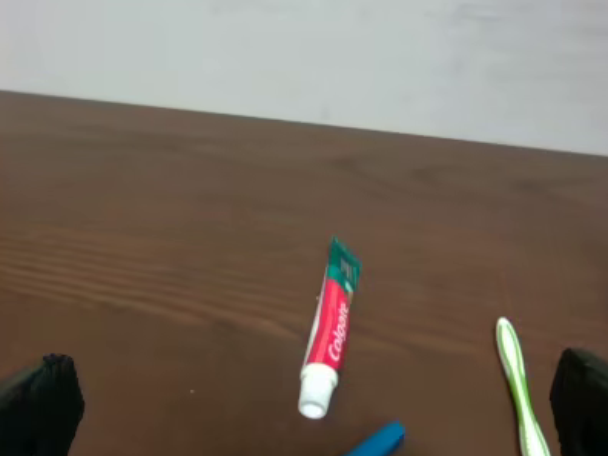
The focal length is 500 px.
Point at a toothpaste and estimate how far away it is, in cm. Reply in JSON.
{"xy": [329, 330], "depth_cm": 30.5}
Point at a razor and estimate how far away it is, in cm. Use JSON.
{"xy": [366, 450], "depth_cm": 24.7}
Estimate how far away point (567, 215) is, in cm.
47.4
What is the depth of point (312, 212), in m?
0.455
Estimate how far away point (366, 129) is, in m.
0.618
